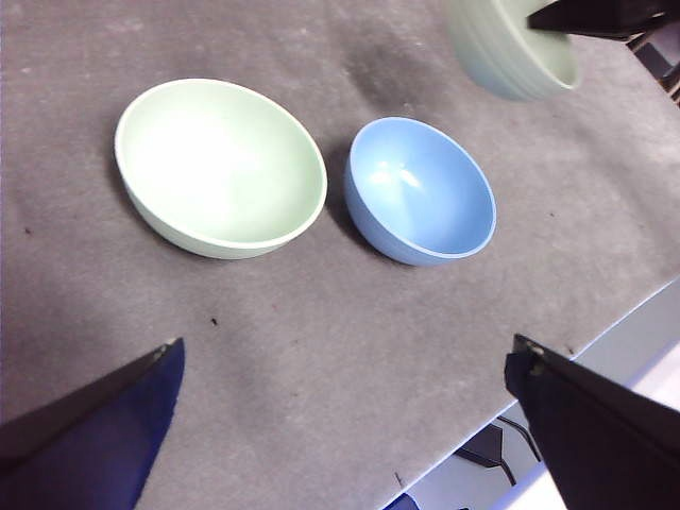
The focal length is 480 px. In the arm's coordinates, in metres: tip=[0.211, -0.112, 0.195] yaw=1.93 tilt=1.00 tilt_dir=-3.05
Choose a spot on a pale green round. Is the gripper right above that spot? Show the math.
Pale green round: at (223, 170)
Going straight down, the gripper lands at: (223, 474)
Offset right in the picture ≈ -0.032 m
Offset up in the picture ≈ 0.212 m
Picture right, in the arm's axes = (cos(yaw), sin(yaw)) = (cos(1.93), sin(1.93)) = (-0.352, 0.936)
Picture up, in the arm's axes = (-sin(yaw), cos(yaw)) = (-0.936, -0.352)
Move = offset right * picture right + offset up * picture up = -0.032 * (-0.352, 0.936) + 0.212 * (-0.936, -0.352) = (-0.187, -0.105) m
New position = tip + move = (0.211, -0.112) + (-0.187, -0.105) = (0.024, -0.217) m
Length of the move = sqrt((-0.187)^2 + (-0.105)^2) = 0.214 m
Lined up (within 0.02 m)? 0.214 >= 0.02, so no
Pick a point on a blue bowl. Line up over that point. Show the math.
Blue bowl: at (419, 197)
Going straight down, the gripper lands at: (223, 474)
Offset right in the picture ≈ 0.143 m
Offset up in the picture ≈ 0.241 m
Picture right, in the arm's axes = (cos(yaw), sin(yaw)) = (cos(1.93), sin(1.93)) = (-0.352, 0.936)
Picture up, in the arm's axes = (-sin(yaw), cos(yaw)) = (-0.936, -0.352)
Move = offset right * picture right + offset up * picture up = 0.143 * (-0.352, 0.936) + 0.241 * (-0.936, -0.352) = (-0.276, 0.049) m
New position = tip + move = (0.211, -0.112) + (-0.276, 0.049) = (-0.065, -0.063) m
Length of the move = sqrt((-0.276)^2 + 0.049^2) = 0.280 m
Lined up to begin with (within 0.02 m)? 0.280 >= 0.02, so no
